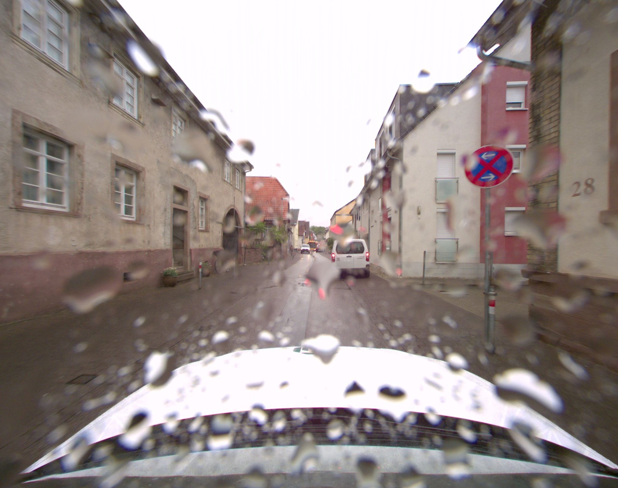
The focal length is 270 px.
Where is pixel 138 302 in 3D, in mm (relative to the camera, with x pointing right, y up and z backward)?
(-4191, -1427, -6605)

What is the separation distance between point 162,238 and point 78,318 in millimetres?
4222

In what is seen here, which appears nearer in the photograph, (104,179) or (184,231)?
(104,179)

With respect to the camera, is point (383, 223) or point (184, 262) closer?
point (184, 262)

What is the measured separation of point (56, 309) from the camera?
5404 mm

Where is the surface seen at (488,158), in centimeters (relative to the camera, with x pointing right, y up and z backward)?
(251, 119, -374)

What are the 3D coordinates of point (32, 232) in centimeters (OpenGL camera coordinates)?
(-511, 21, -499)

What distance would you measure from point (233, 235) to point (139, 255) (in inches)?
434

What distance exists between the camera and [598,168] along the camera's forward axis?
3.40 metres

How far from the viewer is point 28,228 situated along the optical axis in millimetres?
4920

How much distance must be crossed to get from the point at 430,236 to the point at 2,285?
13722mm

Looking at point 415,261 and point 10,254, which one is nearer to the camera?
point 10,254

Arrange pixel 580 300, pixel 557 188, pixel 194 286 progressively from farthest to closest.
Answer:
pixel 194 286
pixel 557 188
pixel 580 300

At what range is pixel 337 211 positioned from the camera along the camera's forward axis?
6376 cm

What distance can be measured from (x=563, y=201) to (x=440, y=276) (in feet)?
30.9

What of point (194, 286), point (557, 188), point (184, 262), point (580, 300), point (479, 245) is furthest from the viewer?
point (479, 245)

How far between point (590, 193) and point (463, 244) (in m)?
9.82

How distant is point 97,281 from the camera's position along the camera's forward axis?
6375 millimetres

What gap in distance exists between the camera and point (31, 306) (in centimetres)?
494

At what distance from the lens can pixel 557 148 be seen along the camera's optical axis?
396 centimetres

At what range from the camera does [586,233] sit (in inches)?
140

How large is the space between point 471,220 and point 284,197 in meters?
22.3

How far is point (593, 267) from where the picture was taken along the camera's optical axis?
11.2 feet
